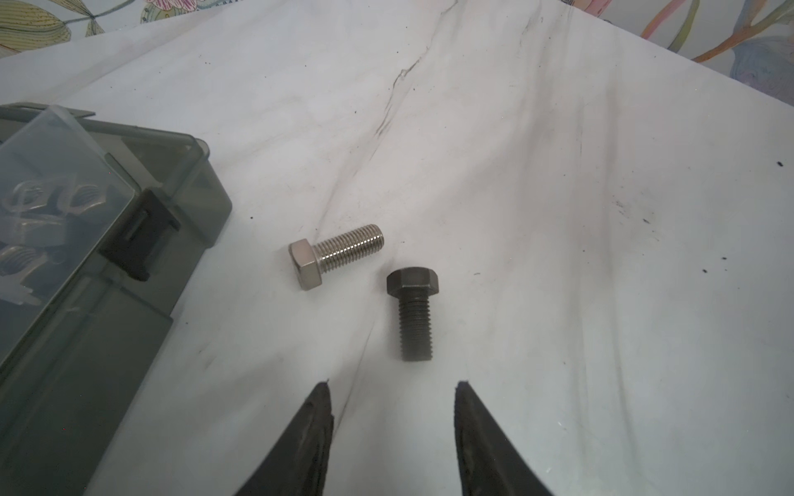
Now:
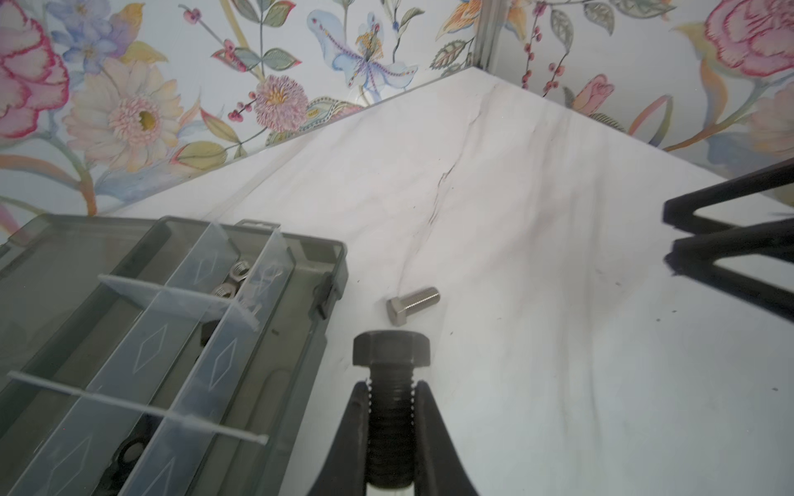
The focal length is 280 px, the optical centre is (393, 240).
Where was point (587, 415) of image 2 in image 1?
[615, 424]
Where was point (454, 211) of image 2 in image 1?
[414, 118]
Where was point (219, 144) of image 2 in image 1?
[51, 14]
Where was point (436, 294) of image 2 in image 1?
[376, 236]
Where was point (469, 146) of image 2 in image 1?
[440, 38]
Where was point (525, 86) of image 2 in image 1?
out of view
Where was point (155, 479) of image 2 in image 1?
out of view
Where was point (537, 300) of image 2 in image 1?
[534, 245]
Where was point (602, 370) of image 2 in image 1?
[632, 349]
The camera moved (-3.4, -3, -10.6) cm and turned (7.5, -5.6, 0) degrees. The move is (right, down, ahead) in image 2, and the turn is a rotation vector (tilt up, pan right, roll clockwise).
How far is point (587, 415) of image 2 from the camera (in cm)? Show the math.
In image 1: (615, 424)
Lens distortion: small, but non-square pixels can throw off triangulation
Depth by eye ≈ 21.3 cm
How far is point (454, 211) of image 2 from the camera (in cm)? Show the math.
In image 1: (414, 118)
Lens distortion: small, but non-square pixels can throw off triangulation
Depth by eye ≈ 34.6 cm
